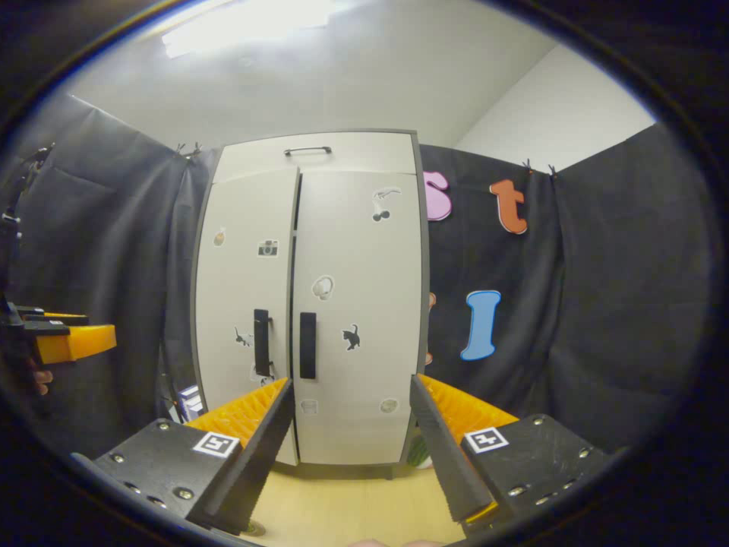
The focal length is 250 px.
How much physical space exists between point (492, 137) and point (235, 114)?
209.5 cm

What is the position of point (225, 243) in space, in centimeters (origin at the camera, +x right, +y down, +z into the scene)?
(-28.5, -7.2, 44.1)

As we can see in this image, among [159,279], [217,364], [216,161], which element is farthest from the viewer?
[159,279]

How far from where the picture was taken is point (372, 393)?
1.459 ft

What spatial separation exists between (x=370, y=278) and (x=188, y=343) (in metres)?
0.759

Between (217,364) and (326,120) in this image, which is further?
(326,120)

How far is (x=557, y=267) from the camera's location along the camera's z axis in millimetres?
867

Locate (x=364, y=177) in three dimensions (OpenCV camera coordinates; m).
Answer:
(0.003, -0.225, 0.467)

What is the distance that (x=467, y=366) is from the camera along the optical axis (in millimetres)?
861

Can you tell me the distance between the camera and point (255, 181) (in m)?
0.455

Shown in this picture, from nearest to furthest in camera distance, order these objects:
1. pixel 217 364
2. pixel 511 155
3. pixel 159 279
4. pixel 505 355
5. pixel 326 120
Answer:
1. pixel 217 364
2. pixel 159 279
3. pixel 505 355
4. pixel 511 155
5. pixel 326 120

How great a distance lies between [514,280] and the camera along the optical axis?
2.874 ft

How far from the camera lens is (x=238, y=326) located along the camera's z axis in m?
0.420

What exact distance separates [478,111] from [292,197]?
6.882 ft

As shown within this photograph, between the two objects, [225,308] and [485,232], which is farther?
[485,232]

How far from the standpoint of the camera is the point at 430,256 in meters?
0.866

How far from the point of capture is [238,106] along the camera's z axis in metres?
1.291

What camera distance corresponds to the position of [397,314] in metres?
0.463

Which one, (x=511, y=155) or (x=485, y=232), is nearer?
(x=485, y=232)

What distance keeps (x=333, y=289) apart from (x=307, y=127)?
2.045 metres

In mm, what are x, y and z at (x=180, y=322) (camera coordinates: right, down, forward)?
(-673, 202, 690)

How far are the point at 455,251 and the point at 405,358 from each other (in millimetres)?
562

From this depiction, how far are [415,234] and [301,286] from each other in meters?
0.253
